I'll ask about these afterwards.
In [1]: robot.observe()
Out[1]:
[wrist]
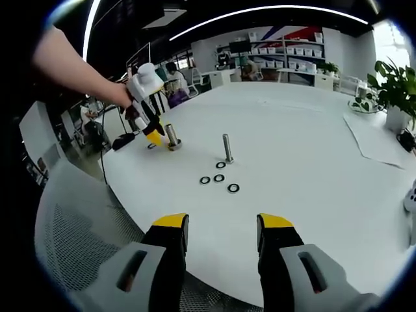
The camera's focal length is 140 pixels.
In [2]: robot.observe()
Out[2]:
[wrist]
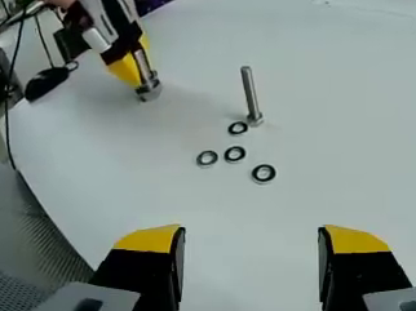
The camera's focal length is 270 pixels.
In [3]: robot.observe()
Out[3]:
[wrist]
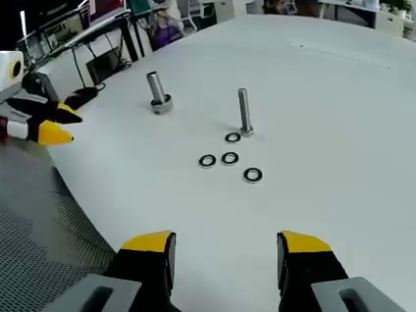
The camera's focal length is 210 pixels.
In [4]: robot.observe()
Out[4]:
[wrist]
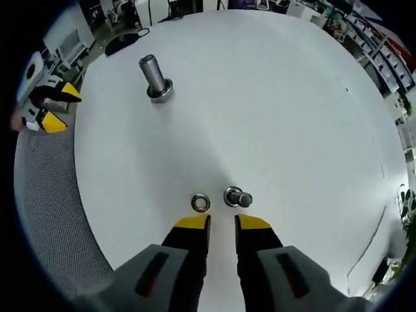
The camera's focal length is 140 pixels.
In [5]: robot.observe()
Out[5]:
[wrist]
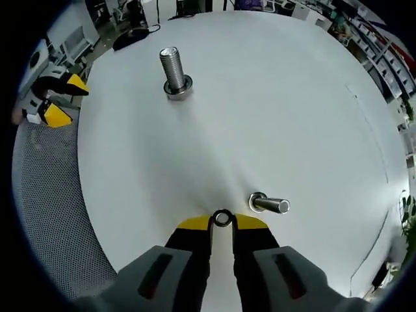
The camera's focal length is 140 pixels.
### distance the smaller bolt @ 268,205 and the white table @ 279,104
136 millimetres.

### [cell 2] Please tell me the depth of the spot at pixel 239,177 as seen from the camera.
226 millimetres.

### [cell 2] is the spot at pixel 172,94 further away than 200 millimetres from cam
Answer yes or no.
Yes.

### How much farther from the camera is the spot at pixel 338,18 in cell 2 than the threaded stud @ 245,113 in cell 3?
163 millimetres.

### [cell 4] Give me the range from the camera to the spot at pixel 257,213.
133 millimetres.

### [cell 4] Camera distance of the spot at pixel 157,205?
133 millimetres.

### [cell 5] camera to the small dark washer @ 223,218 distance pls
125 millimetres.

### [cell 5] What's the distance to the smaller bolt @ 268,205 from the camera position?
90 millimetres.

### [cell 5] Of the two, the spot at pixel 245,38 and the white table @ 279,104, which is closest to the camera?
The white table @ 279,104.

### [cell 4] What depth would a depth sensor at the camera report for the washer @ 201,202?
135 millimetres.

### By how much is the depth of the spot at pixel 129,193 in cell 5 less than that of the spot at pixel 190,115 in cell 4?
31 millimetres.

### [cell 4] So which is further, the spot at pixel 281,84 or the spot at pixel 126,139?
The spot at pixel 281,84.

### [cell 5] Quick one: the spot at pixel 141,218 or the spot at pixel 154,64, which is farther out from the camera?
The spot at pixel 154,64.

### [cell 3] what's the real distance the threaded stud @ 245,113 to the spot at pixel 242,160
55 millimetres.

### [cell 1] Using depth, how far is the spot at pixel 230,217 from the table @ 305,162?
177 millimetres.

